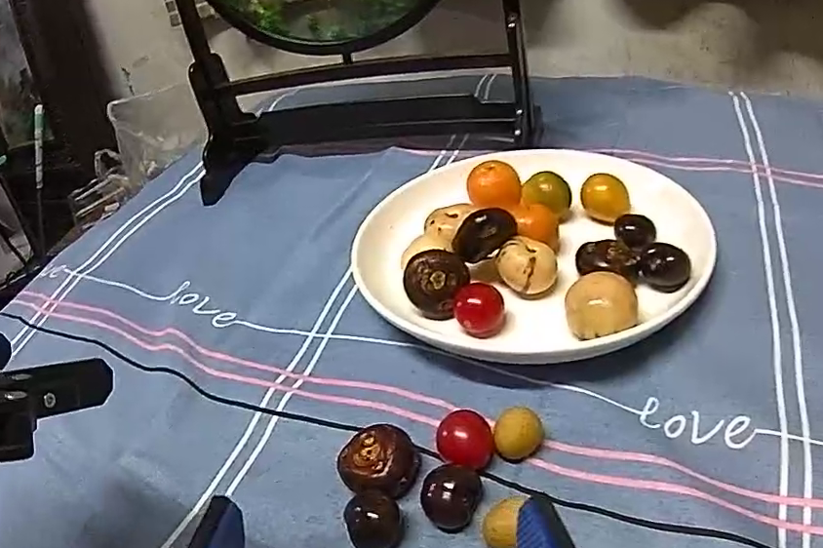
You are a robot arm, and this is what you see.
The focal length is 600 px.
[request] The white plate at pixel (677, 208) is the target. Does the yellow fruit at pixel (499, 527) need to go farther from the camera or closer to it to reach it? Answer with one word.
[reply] Farther.
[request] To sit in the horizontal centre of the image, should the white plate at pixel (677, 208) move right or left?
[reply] Left.
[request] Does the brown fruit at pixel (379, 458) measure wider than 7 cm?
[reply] No.
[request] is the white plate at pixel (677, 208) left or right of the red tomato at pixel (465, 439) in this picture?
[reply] Right.
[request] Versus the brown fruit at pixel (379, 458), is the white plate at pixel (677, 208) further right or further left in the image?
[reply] Right.
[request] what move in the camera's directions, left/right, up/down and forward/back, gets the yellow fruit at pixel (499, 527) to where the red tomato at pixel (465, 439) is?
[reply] Left: 1.1 cm, then up: 3.6 cm, then forward: 3.8 cm.
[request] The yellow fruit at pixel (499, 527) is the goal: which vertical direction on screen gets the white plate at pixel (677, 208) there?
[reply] Down.
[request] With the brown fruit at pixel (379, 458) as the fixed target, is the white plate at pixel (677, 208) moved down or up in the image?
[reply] Down.
